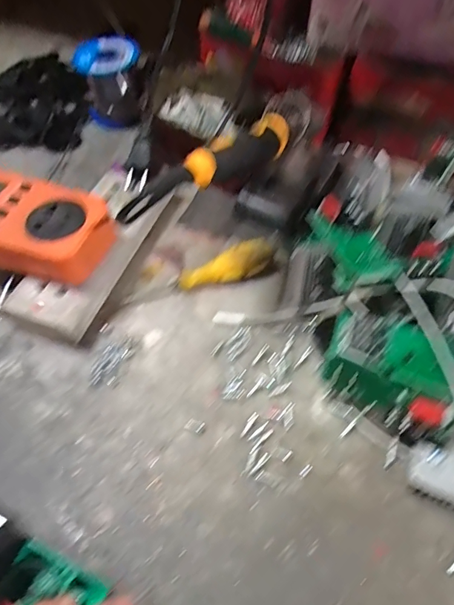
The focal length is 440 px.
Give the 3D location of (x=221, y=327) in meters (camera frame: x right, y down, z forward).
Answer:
(-0.004, 0.018, 0.324)

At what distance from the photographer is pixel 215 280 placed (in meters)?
0.343

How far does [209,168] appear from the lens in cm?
23.8

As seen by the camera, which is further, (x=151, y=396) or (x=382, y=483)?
(x=151, y=396)

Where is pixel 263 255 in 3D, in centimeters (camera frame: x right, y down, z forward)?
(2.8, -3.6, 33.9)

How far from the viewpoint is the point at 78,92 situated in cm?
46.9

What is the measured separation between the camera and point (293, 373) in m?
0.302

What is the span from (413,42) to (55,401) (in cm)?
38.0

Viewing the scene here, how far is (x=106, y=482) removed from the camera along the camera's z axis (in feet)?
0.873

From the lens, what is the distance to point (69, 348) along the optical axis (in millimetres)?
316

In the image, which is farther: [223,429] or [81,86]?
[81,86]

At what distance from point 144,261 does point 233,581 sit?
9.22 inches

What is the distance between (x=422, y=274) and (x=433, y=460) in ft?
0.392

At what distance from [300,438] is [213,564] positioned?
8.7cm

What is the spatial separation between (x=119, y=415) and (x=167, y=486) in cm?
5.7

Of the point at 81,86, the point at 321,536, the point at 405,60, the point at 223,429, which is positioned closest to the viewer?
the point at 321,536

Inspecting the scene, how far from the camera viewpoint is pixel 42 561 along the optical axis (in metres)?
0.229

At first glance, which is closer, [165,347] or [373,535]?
[373,535]

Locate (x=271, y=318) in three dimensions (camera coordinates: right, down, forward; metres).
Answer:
(0.033, 0.012, 0.325)

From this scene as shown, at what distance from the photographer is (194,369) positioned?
30.6 cm

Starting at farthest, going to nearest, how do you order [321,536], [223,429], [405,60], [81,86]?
[81,86] > [405,60] > [223,429] > [321,536]

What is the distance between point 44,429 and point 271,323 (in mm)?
170

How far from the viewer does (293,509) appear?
0.830ft
